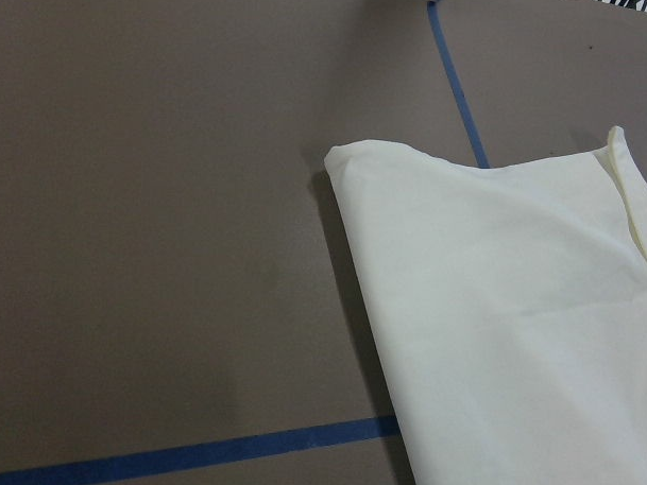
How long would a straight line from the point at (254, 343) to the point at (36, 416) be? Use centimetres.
10.2 centimetres or so.

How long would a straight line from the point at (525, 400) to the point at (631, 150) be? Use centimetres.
28.4 centimetres or so.

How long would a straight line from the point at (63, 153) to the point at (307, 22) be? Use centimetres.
20.9 centimetres or so.

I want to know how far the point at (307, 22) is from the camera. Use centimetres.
Somewhere near 38.4 centimetres.

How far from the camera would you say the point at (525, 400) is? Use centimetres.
That's 28.3 centimetres.

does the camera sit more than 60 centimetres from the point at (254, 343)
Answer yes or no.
No.

